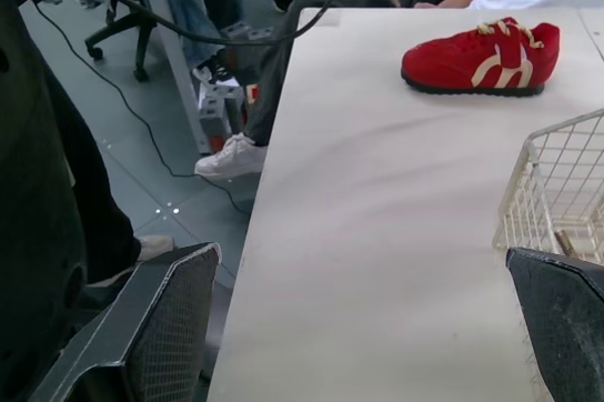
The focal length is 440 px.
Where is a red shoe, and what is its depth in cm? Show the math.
Pixel: (497, 59)
Edges: (406, 54), (556, 58)
Size in the image = sqrt((556 - 406)^2 + (58 - 54)^2) = 150 px
Real size: about 15.9 cm
Depth = focal length * real size / size in the image = 440 * 15.9 / 150 = 46.6 cm
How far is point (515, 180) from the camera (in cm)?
30.1
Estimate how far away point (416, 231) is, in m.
0.347
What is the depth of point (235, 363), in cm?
28.0
